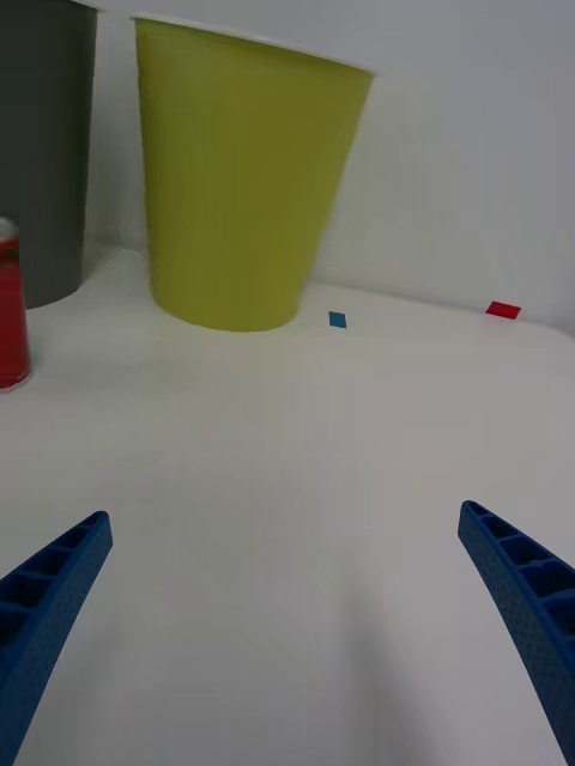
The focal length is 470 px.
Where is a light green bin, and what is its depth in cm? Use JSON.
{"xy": [242, 169], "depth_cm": 36.1}
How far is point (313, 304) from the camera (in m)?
0.543
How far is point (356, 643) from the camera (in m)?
0.217
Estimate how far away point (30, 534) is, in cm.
23.0
